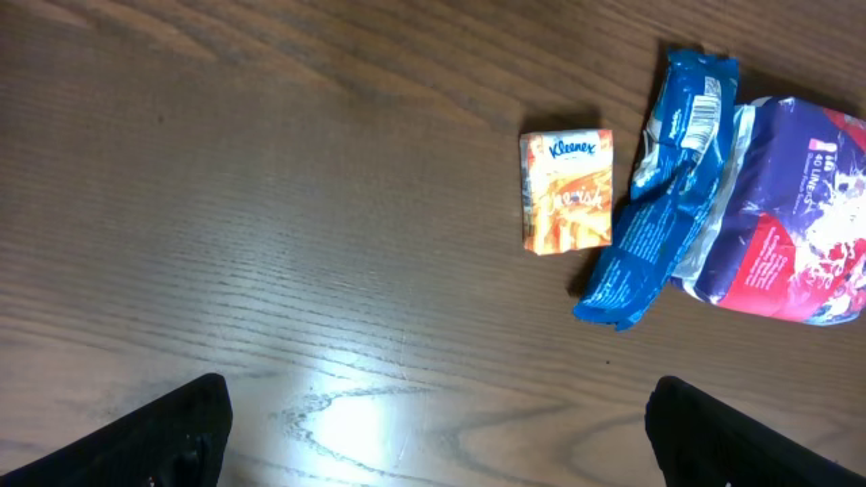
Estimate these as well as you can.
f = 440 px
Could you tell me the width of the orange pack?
~55 millimetres.
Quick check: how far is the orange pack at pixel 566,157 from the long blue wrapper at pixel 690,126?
~83 millimetres.
